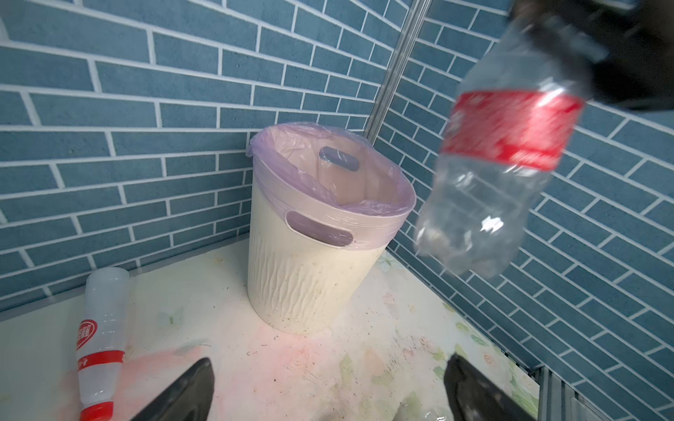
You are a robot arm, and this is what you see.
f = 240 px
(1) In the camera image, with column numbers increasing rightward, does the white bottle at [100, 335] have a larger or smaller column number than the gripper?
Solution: smaller
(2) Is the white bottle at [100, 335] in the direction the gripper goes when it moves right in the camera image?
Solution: no
